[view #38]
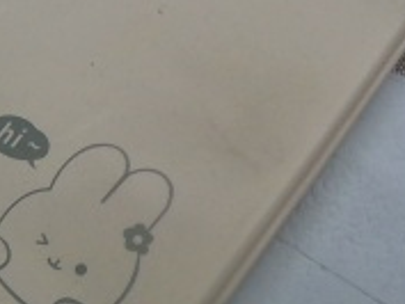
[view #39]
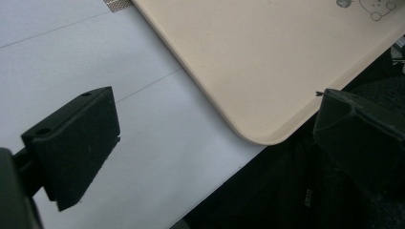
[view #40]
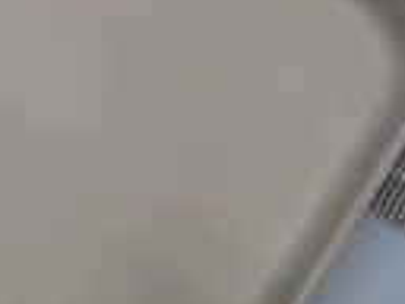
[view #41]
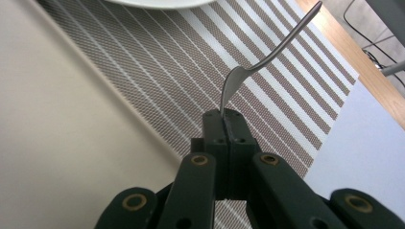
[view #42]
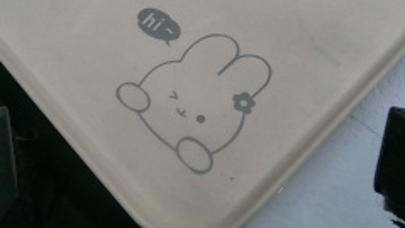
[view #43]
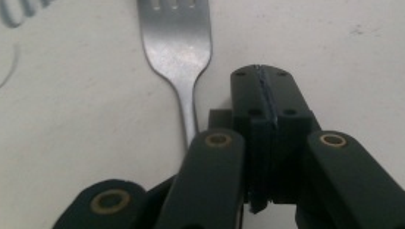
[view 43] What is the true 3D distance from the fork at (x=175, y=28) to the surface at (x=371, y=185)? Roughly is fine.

8 centimeters

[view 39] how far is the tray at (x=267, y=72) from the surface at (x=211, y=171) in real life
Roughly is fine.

12 centimeters

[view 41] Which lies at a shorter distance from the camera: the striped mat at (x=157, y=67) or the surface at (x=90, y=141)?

the surface at (x=90, y=141)

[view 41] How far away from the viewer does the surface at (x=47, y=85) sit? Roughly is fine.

13 centimeters

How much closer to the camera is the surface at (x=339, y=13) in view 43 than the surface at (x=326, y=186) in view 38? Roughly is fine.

8 centimeters

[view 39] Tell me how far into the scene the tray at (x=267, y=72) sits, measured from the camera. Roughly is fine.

22 centimeters

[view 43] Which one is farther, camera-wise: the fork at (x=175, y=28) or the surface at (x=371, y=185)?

the fork at (x=175, y=28)

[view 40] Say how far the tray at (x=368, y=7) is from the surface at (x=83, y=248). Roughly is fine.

10 centimeters

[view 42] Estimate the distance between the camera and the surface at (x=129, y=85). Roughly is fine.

20 centimeters

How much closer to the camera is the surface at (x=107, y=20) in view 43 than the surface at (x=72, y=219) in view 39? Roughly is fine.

3 centimeters

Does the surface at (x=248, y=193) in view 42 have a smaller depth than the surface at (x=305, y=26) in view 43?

no

